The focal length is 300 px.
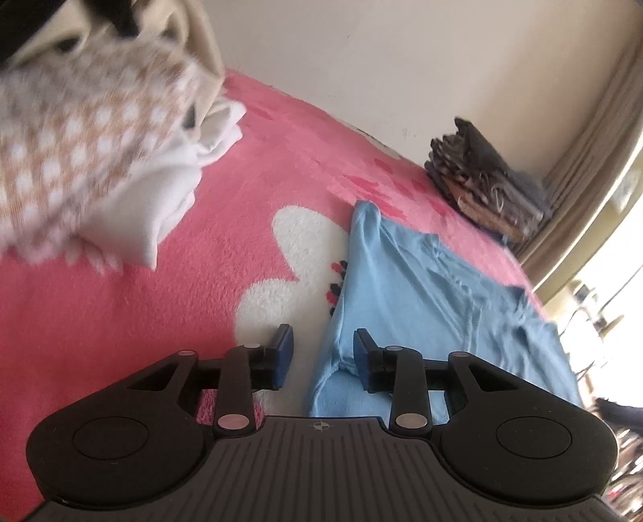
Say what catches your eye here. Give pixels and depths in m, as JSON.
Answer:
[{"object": "blue T-shirt", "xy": [418, 289], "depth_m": 0.259}, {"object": "pink bed", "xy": [121, 313], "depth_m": 0.112}]

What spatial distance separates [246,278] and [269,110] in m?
0.335

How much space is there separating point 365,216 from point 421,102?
4.111ft

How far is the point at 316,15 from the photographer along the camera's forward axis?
37.74 inches

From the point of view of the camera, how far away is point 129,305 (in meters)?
0.117

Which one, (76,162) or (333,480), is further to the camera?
(76,162)

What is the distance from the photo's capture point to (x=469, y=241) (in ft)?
1.565

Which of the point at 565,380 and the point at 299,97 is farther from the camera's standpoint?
the point at 299,97

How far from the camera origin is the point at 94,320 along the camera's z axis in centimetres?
10.1

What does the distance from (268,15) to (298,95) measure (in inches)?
16.68

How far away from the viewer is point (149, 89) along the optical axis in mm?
92

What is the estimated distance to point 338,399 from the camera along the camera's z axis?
0.139m

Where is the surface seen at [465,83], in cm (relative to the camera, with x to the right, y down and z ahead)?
(69.3, -87.4, 114.0)

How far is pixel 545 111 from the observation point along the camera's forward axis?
1146mm

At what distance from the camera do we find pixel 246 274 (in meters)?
0.170

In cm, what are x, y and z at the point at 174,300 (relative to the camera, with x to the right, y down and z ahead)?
(-7.1, 1.8, 13.2)

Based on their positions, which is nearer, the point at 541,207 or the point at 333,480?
the point at 333,480

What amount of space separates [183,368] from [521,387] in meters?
0.102
